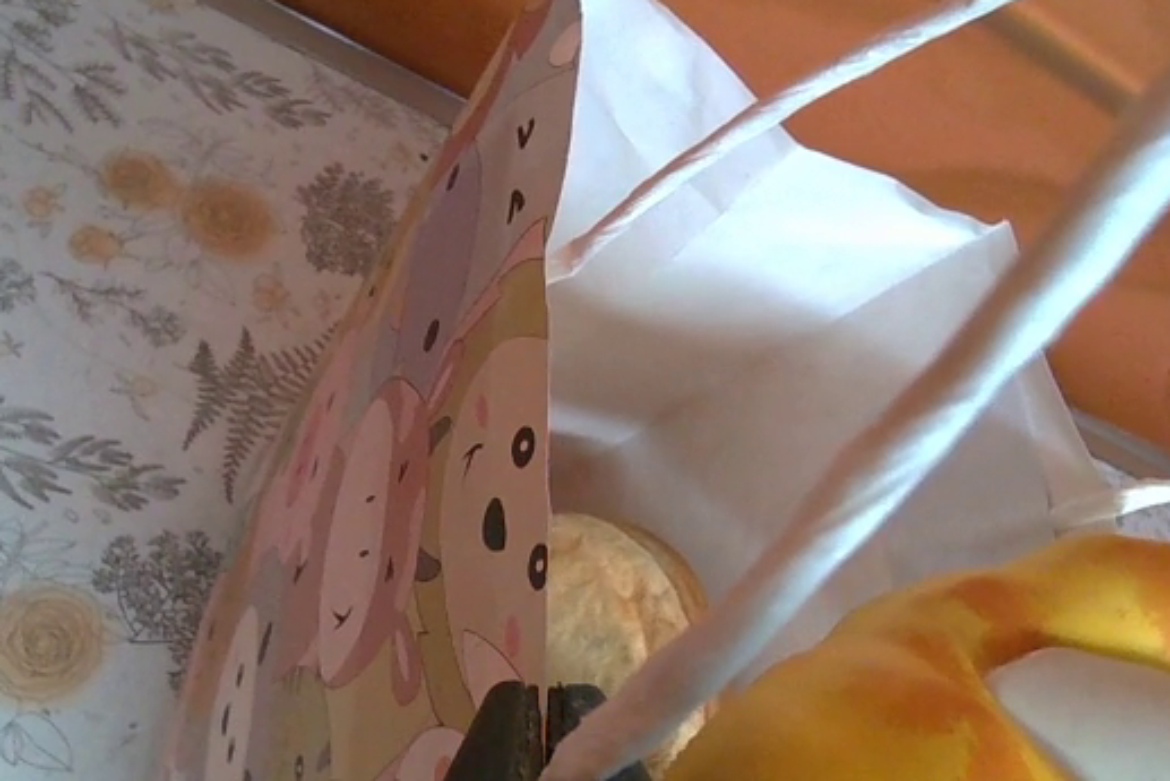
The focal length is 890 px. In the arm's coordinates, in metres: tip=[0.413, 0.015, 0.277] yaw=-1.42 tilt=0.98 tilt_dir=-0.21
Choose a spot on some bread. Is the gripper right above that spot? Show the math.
Bread: at (623, 594)
Going straight down, the gripper lands at: (425, 748)
Gap right in the picture ≈ 0.079 m
Gap up in the picture ≈ 0.045 m
Picture right, in the arm's axes = (cos(yaw), sin(yaw)) = (cos(-1.42), sin(-1.42)) = (0.150, -0.989)
Picture up, in the arm's axes = (-sin(yaw), cos(yaw)) = (0.989, 0.150)
Move = gap right × picture right + gap up × picture up = 0.079 × (0.150, -0.989) + 0.045 × (0.989, 0.150) = (0.056, -0.071) m
Target = tip + move = (0.413, 0.015) + (0.056, -0.071) = (0.469, -0.056) m
Distance to move = √(0.056² + (-0.071)²) = 0.090 m
Lined up (within 0.02 m)? 0.090 ≥ 0.02, so no
